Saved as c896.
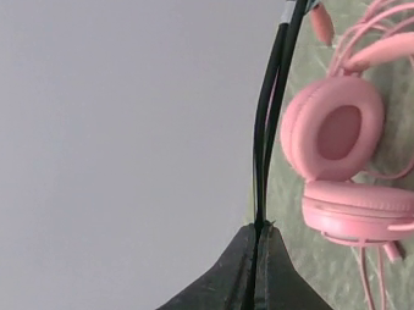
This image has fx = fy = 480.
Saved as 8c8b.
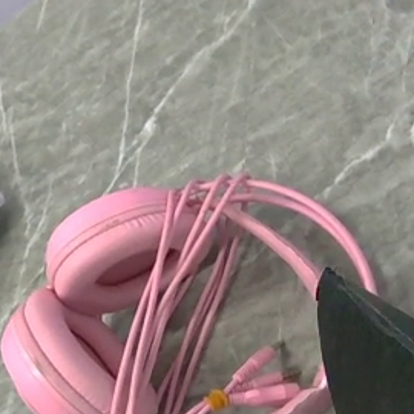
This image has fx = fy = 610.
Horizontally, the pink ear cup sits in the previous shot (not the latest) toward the right.
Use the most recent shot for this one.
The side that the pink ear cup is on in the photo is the left.
